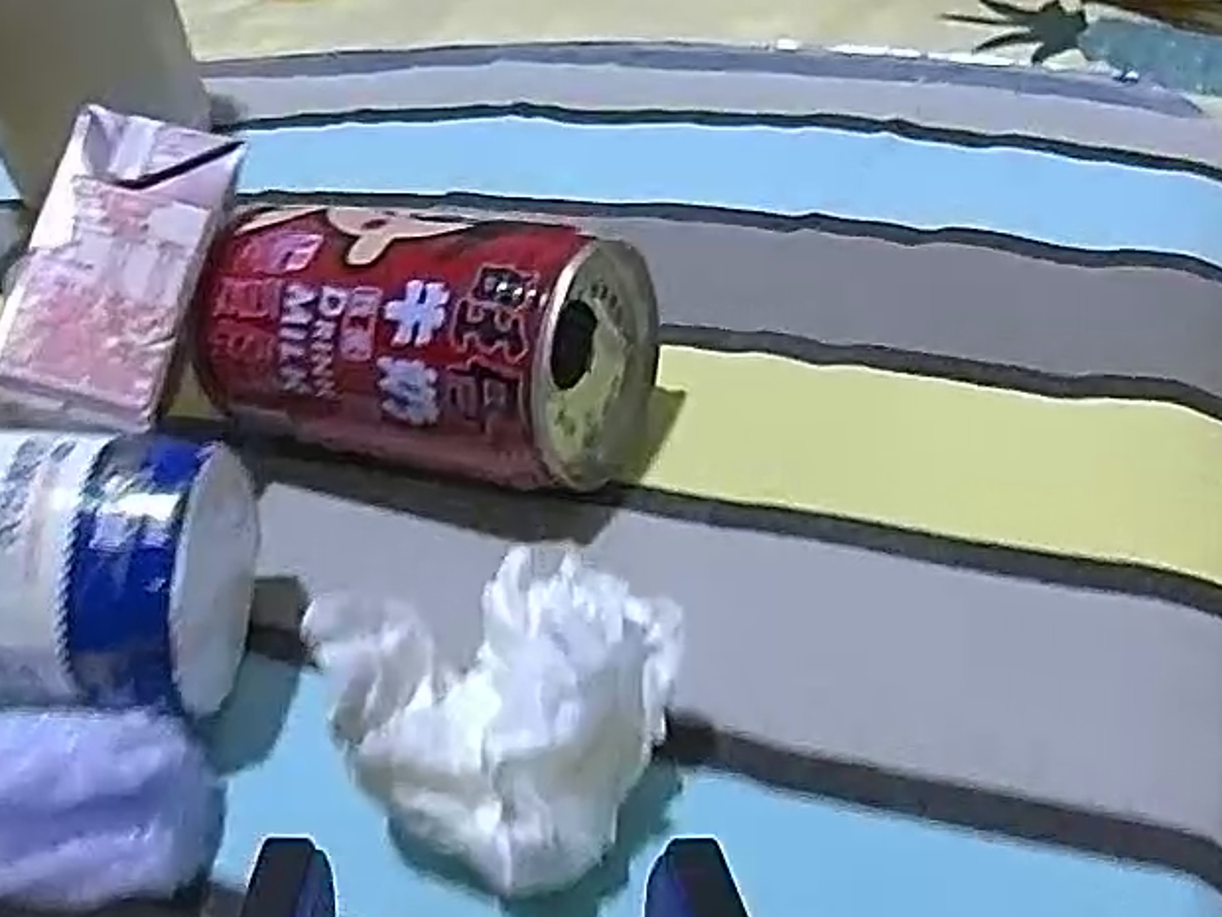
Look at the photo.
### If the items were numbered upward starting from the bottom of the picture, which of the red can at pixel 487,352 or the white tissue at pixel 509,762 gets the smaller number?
the white tissue

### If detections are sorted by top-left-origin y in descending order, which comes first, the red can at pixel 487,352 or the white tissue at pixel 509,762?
the white tissue

